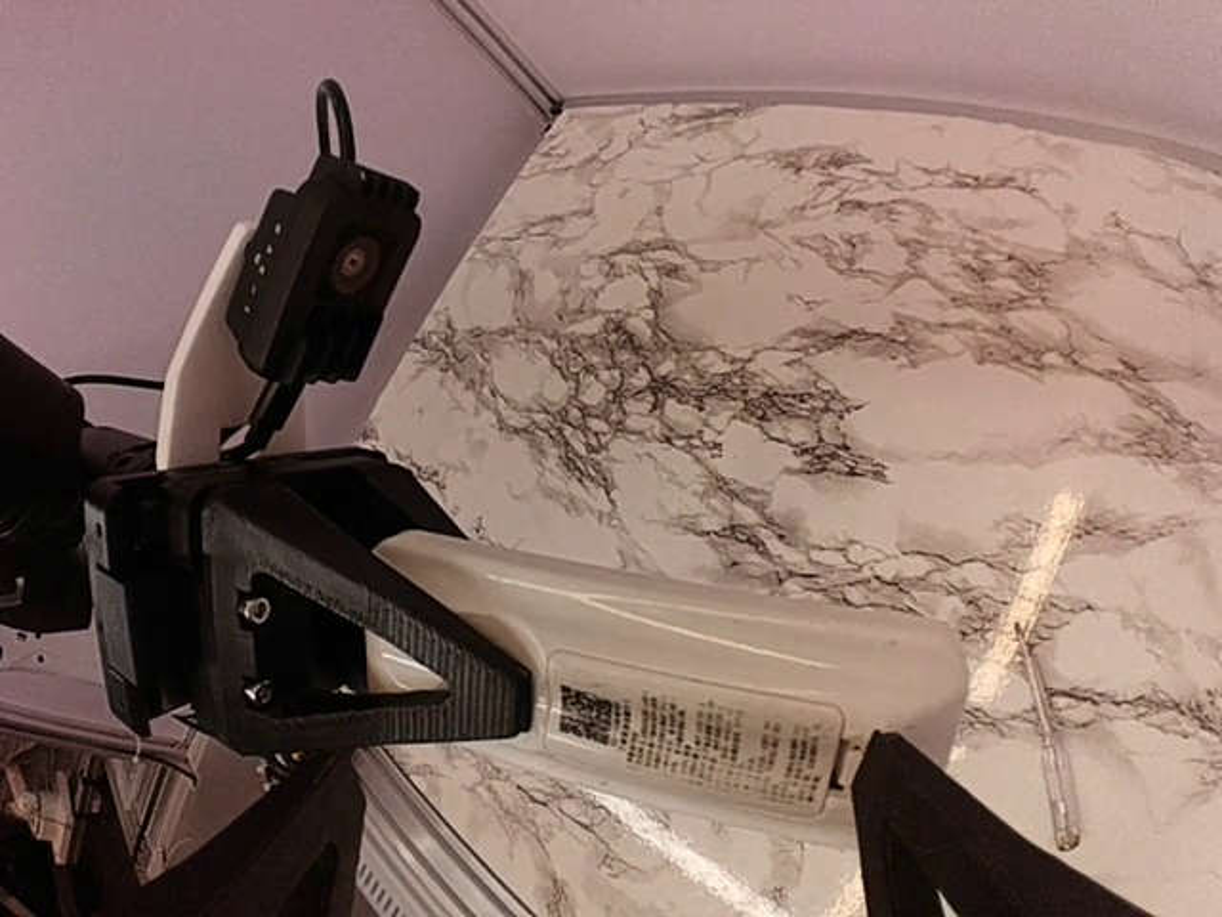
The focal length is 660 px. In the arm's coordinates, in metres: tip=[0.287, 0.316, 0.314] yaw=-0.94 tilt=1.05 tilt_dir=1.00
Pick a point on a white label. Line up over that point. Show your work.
White label: pixel (695, 723)
Spot straight below the gripper: (677, 779)
Error right in the image ≈ 0.005 m
Error up in the image ≈ 0.011 m
Image right, in the arm's axes = (cos(yaw), sin(yaw)) = (cos(-0.94), sin(-0.94)) = (0.590, -0.808)
Image up, in the arm's axes = (-sin(yaw), cos(yaw)) = (0.808, 0.590)
Move = error right × image right + error up × image up = 0.005 × (0.590, -0.808) + 0.011 × (0.808, 0.590) = (0.012, 0.002) m
Goal = tip + move = (0.287, 0.316) + (0.012, 0.002) = (0.299, 0.318) m
Length of the move = √(0.012² + 0.002²) = 0.012 m
Lined up before moving (within 0.02 m)? 0.012 < 0.02, so yes
